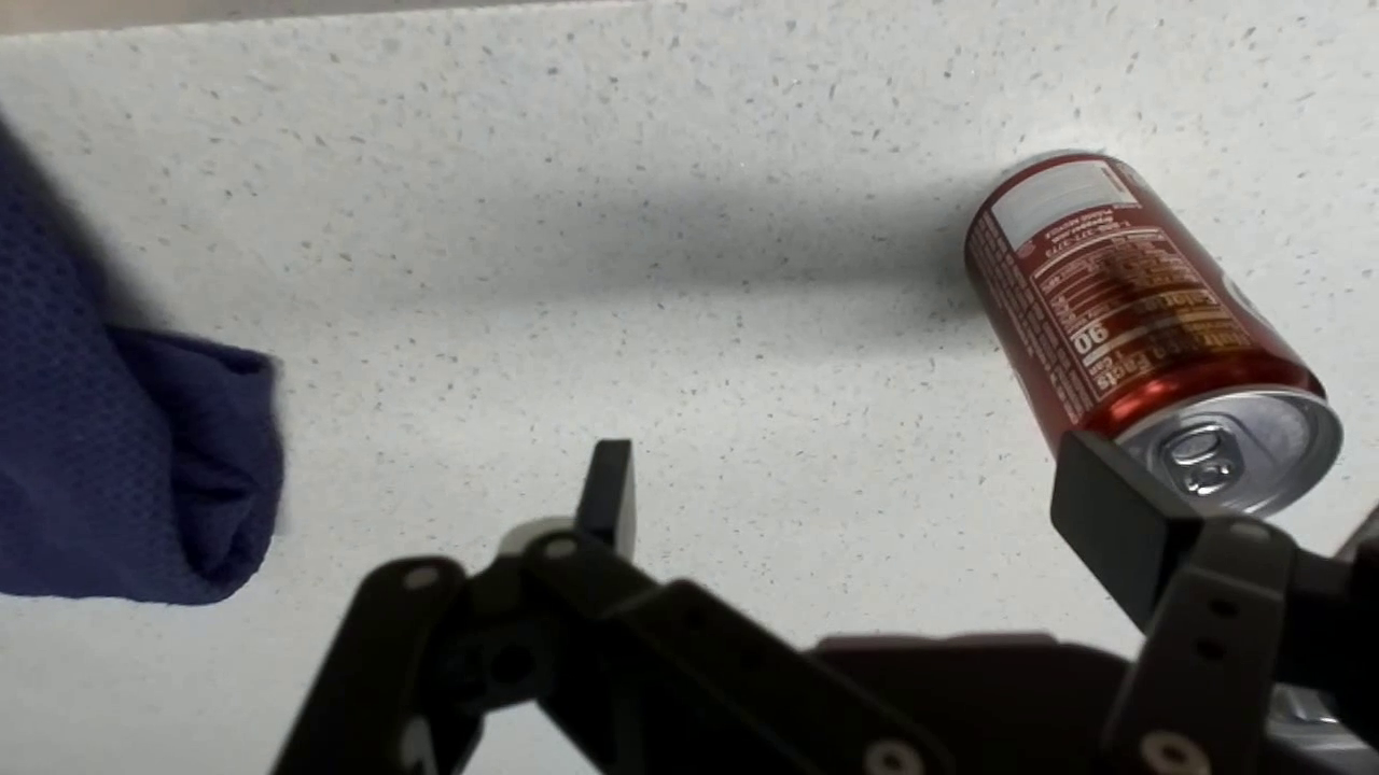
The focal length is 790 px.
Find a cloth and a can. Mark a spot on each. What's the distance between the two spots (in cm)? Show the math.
Cloth: pixel (141, 450), depth ≈ 25.6 cm
Can: pixel (1156, 364), depth ≈ 17.3 cm
Difference in the image plane ≈ 28.2 cm
Depth difference = 25.6 - 17.3 = 8.3 cm
Total distance = sqrt(difference in the image plane^2 + depth difference^2) = sqrt(28.2^2 + 8.3^2) = 29.4 cm
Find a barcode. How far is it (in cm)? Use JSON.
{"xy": [1074, 186], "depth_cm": 22.2}
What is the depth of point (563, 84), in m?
0.221
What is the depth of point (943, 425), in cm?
31.7
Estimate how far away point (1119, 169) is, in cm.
22.7
